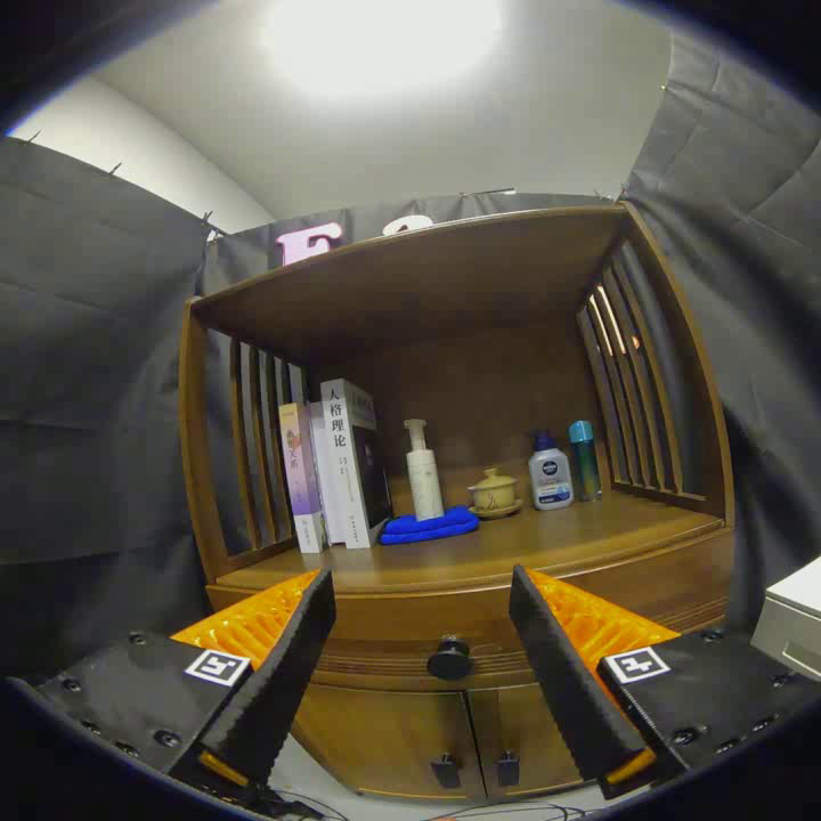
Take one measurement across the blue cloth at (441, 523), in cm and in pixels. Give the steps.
Real span ≈ 12.7 cm
Opposite edges: (382, 534), (476, 517)
Apparent span = √((476 - 382)² + (534 - 517)²) = 96 px
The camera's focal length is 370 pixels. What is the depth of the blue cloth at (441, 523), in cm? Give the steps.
Depth = focal length · real span / apparent span = 370 · 12.7 / 96 = 48.9 cm
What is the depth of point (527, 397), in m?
0.64
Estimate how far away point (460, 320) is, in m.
0.61
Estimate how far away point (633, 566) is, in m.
0.24
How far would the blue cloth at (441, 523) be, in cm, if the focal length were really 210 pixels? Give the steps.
Depth = focal length · real span / apparent span = 210 · 12.7 / 96 = 27.8 cm
